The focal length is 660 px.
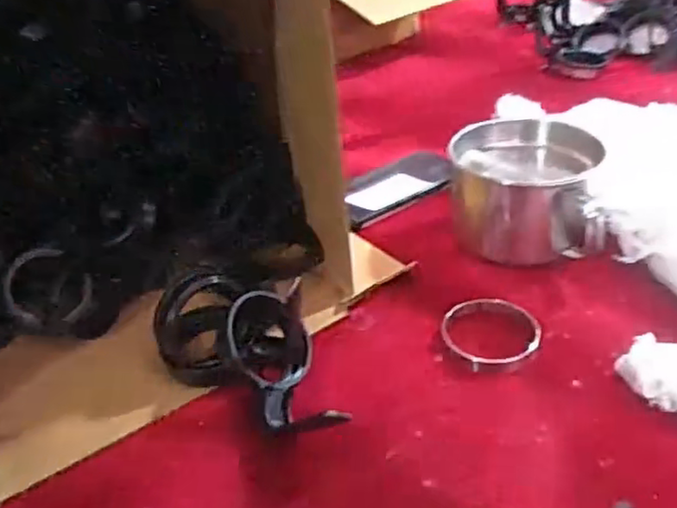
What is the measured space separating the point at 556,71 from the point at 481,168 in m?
0.48

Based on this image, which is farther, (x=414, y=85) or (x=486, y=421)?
(x=414, y=85)

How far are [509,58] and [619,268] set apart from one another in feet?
2.34

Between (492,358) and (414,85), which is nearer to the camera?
(492,358)

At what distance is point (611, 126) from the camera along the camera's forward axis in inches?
28.43

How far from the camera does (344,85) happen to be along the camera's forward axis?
1.07 metres

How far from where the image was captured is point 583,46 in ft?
3.36

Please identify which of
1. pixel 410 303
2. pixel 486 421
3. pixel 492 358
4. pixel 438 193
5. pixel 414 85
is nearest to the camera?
pixel 486 421

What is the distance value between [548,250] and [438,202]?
0.433ft

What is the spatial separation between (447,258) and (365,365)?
0.15 metres

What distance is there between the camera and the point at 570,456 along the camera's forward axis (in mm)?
405

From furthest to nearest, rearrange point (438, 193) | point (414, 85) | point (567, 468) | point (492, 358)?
point (414, 85) → point (438, 193) → point (492, 358) → point (567, 468)

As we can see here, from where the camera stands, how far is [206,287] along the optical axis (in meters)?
0.48

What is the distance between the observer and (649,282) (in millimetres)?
523

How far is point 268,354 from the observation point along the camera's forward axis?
478 millimetres

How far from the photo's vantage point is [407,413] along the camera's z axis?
0.45 m

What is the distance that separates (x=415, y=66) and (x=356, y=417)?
83.7cm

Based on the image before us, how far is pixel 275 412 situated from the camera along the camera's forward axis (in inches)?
17.30

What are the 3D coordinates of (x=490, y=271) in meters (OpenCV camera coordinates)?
(0.130, 0.015, 0.566)

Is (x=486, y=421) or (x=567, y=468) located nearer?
(x=567, y=468)

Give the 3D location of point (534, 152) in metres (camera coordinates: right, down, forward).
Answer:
(0.181, -0.094, 0.607)

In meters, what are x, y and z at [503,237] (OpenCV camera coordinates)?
(0.143, -0.015, 0.568)

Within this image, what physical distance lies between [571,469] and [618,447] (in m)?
0.04
